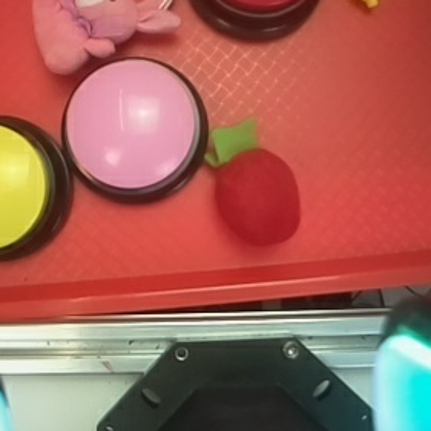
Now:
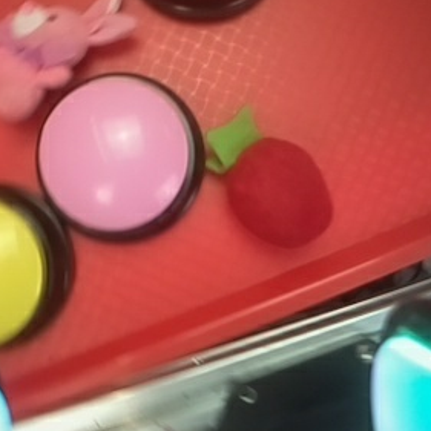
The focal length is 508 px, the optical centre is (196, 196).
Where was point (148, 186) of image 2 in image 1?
[150, 160]
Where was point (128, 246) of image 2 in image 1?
[119, 206]
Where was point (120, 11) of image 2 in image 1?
[170, 9]
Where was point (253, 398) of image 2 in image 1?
[186, 358]
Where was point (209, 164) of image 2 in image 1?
[207, 157]
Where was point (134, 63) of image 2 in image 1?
[169, 56]
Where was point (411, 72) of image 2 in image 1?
[400, 130]
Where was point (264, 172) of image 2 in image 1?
[250, 175]
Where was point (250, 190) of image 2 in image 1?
[234, 187]
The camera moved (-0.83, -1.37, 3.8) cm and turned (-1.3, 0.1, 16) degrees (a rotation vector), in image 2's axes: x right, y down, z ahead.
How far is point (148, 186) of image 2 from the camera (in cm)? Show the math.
In image 1: (150, 160)
Lens distortion: small
With the camera's turn undone = (150, 160) rotated by (1.3, -0.1, -16) degrees = (139, 163)
Shift in y = 163 - 186 = -23 px
Pixels from centre = 163 - 196 = -33 px
Depth = (focal length * move down - pixels from centre * move ahead) / shift = (508 * (-1.37) - (-33) * 3.8) / (-23) = (-695.96 - (-125.4)) / (-23) = -570.56 / (-23) = 24.8 cm
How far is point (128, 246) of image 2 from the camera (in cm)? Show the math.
In image 1: (119, 206)
Lens distortion: small
With the camera's turn undone = (119, 206) rotated by (1.3, -0.1, -16) degrees = (122, 216)
Shift in y = 216 - 246 = -30 px
Pixels from centre = 216 - 196 = 20 px
Depth = (focal length * move down - pixels from centre * move ahead) / shift = (508 * (-1.37) - 20 * 3.8) / (-30) = (-695.96 - 76) / (-30) = -771.96 / (-30) = 25.7 cm
